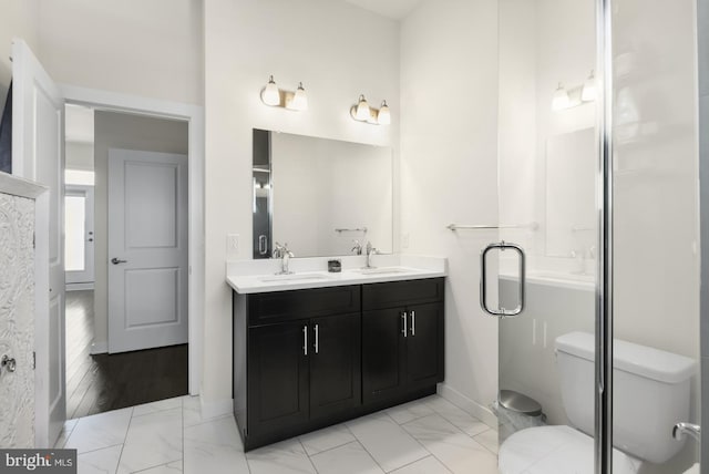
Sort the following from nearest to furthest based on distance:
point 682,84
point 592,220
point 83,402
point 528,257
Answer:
point 682,84
point 592,220
point 528,257
point 83,402

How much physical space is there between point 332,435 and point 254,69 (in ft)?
8.05

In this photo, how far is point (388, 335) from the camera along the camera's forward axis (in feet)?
7.19

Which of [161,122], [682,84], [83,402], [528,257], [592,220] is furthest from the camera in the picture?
[161,122]

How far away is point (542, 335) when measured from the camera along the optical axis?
122 centimetres

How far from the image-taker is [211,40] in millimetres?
2172

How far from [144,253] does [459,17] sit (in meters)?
3.54

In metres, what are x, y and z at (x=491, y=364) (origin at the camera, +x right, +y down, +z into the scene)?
(0.87, 0.82, 2.11)

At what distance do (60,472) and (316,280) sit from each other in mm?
1297

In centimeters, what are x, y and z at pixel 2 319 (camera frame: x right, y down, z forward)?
(-105, 25, 99)

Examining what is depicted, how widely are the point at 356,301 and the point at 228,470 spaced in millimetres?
1080

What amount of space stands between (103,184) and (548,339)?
392cm

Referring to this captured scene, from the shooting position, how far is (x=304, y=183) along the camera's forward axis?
2527mm

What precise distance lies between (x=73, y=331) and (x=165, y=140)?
2582 mm

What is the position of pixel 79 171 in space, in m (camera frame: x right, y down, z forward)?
(-5.41, -1.30, 6.50)

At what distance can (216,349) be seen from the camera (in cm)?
219

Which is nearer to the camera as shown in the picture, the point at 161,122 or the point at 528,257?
the point at 528,257

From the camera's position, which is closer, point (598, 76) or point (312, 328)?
point (598, 76)

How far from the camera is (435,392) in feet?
8.11

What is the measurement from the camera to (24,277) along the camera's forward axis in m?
1.22

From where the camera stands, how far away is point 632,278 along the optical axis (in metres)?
0.87

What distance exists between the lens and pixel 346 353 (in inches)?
80.0

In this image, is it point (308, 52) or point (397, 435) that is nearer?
point (397, 435)
